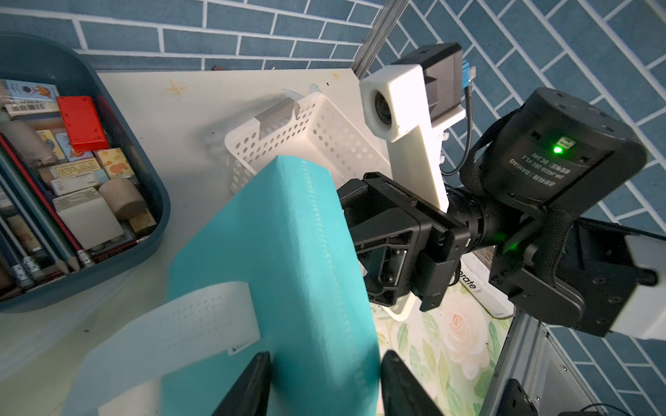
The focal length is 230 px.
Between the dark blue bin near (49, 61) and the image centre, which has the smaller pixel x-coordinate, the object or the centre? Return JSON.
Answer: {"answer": "the object"}
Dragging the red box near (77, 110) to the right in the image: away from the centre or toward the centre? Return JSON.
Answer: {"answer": "toward the centre"}
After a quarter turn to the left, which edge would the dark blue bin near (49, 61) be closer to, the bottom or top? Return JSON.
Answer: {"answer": "bottom"}
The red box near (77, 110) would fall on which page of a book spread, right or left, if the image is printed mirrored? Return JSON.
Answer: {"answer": "right"}
